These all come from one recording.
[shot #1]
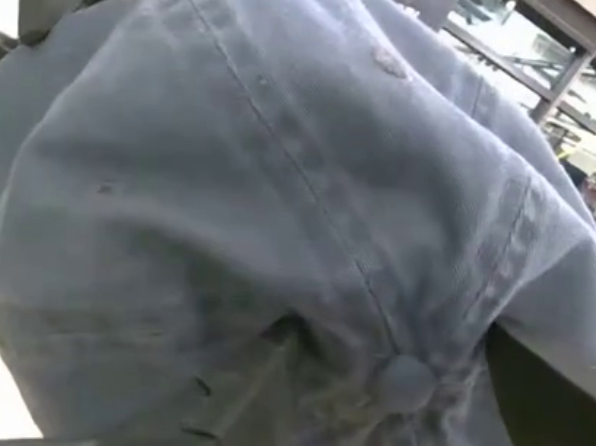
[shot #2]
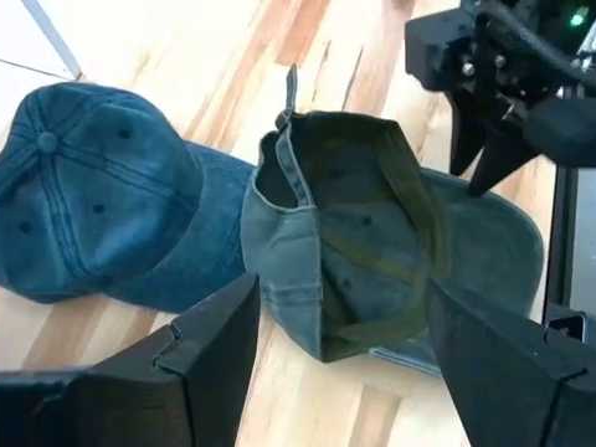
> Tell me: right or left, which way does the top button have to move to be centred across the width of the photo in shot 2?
right
